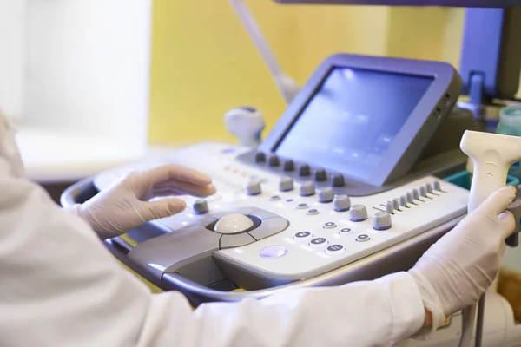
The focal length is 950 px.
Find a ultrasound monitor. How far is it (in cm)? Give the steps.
Pixel: (360, 121)
Endpoints: (258, 165), (459, 78)
Apparent size = sqrt((459 - 258)^2 + (165 - 78)^2) = 219 px
Real size ≈ 30.6 cm
Depth = focal length * real size / apparent size = 950 * 30.6 / 219 = 132.7 cm
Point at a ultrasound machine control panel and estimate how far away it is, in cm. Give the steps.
Pixel: (313, 181)
Endpoints: (146, 270), (458, 93)
Apparent size = sqrt((458 - 146)^2 + (270 - 93)^2) = 359 px
Real size ≈ 47.0 cm
Depth = focal length * real size / apparent size = 950 * 47.0 / 359 = 124.4 cm
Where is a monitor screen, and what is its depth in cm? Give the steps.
Pixel: (352, 119)
Endpoints: (286, 157), (431, 77)
Apparent size = sqrt((431 - 286)^2 + (157 - 77)^2) = 166 px
Real size ≈ 23.3 cm
Depth = focal length * real size / apparent size = 950 * 23.3 / 166 = 133.3 cm
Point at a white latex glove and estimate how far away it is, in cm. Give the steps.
Pixel: (466, 258)
Endpoints: (428, 310), (515, 188)
Apparent size = sqrt((515 - 428)^2 + (310 - 188)^2) = 150 px
Real size ≈ 16.5 cm
Depth = focal length * real size / apparent size = 950 * 16.5 / 150 = 104.5 cm
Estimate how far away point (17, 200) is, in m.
0.940
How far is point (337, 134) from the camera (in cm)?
135.6
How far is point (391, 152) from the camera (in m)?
1.259
